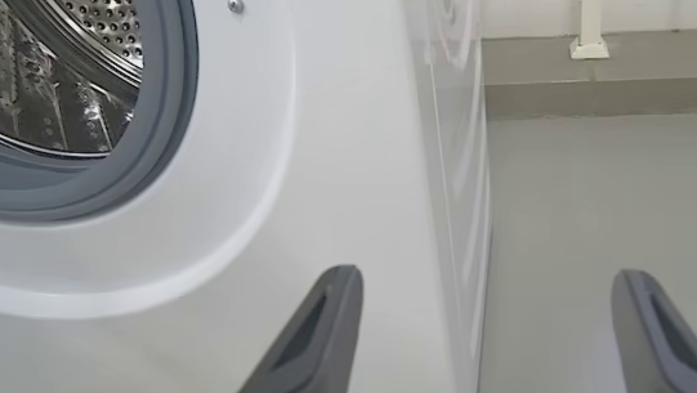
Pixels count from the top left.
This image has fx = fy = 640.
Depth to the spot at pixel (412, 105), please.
0.344 metres
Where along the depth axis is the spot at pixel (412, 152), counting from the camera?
0.360 metres
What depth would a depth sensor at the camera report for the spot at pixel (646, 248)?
0.733 metres
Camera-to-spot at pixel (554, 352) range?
0.633 metres
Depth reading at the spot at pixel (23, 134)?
0.562 metres
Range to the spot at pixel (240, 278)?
0.444 metres
